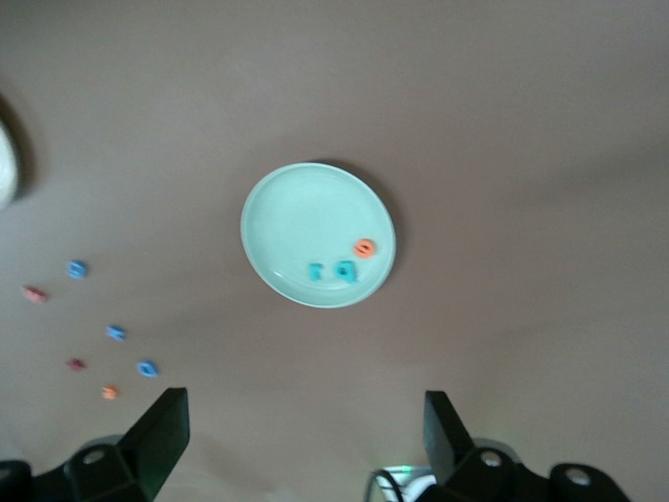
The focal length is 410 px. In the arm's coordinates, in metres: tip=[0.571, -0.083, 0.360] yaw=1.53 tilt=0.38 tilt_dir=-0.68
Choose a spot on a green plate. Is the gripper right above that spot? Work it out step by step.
Green plate: at (294, 220)
Spot straight below the gripper: (395, 181)
Gap right in the picture ≈ -0.129 m
Gap up in the picture ≈ -0.057 m
Picture right, in the arm's axes = (cos(yaw), sin(yaw)) = (cos(1.53), sin(1.53)) = (0.041, 0.999)
Picture up, in the arm's axes = (-sin(yaw), cos(yaw)) = (-0.999, 0.041)
Move = gap right · picture right + gap up · picture up = -0.129 · (0.041, 0.999) + (-0.057) · (-0.999, 0.041) = (0.052, -0.131) m
New position = tip + move = (0.571, -0.083) + (0.052, -0.131) = (0.623, -0.214) m
Length of the move = √(0.052² + (-0.131)²) = 0.141 m
Lined up (within 0.02 m)? 0.141 ≥ 0.02, so no
